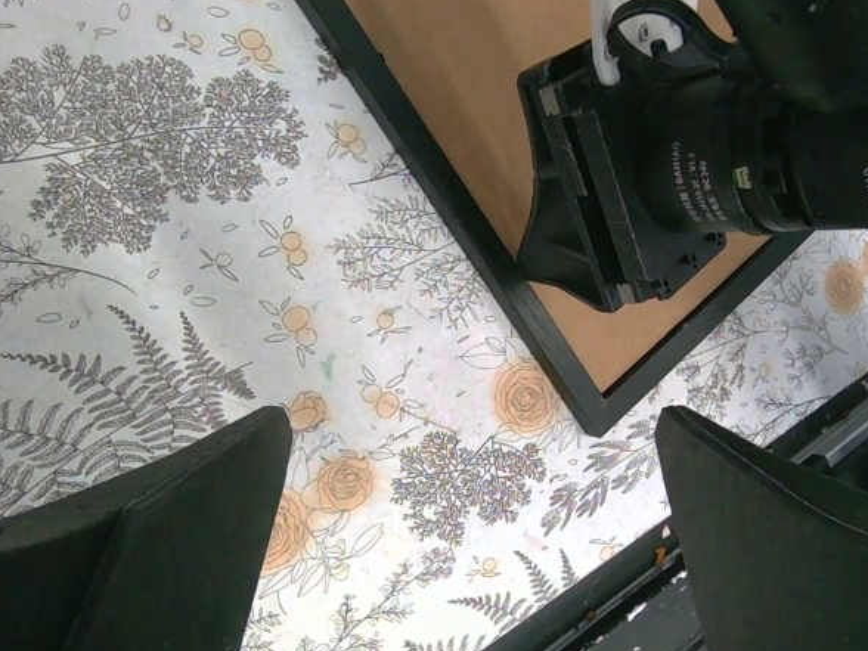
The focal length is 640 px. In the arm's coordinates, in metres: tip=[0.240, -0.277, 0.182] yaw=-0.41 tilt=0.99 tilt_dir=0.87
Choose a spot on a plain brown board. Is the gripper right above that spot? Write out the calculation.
Plain brown board: pixel (462, 30)
Going straight down, the gripper lands at: (336, 389)
Offset right in the image ≈ 0.059 m
Offset up in the image ≈ 0.186 m
Image right, in the arm's axes = (cos(yaw), sin(yaw)) = (cos(-0.41), sin(-0.41)) = (0.917, -0.399)
Image up, in the arm's axes = (-sin(yaw), cos(yaw)) = (0.399, 0.917)
Move = offset right · image right + offset up · image up = 0.059 · (0.917, -0.399) + 0.186 · (0.399, 0.917) = (0.128, 0.147) m
New position = tip + move = (0.240, -0.277) + (0.128, 0.147) = (0.368, -0.130) m
Length of the move = √(0.128² + 0.147²) = 0.195 m
Lined up (within 0.02 m)? 0.195 ≥ 0.02, so no
